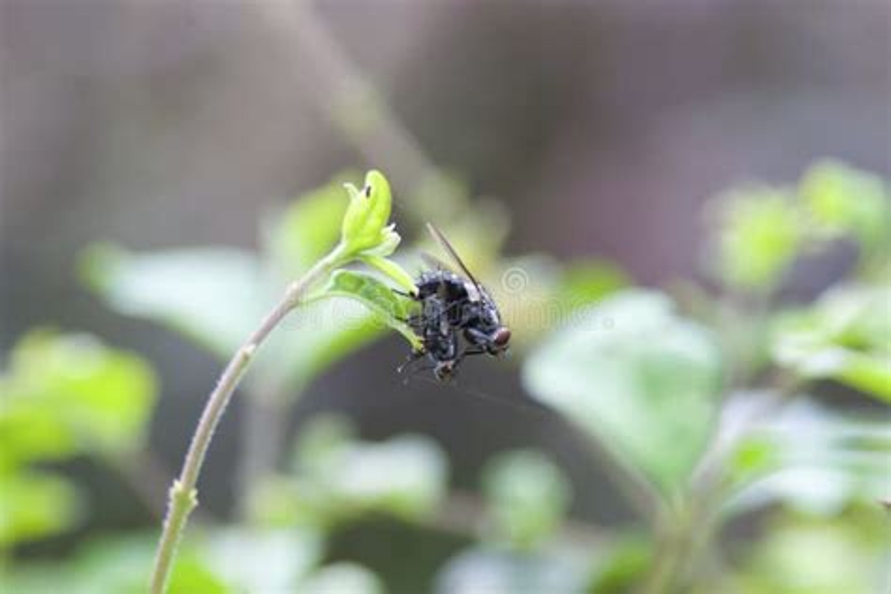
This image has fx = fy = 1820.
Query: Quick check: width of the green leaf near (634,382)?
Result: 1.4 cm
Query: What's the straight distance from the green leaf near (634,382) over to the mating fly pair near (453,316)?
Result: 2.3 cm
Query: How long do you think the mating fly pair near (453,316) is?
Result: 1.1 cm
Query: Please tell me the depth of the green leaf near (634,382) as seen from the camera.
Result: 14.5 cm
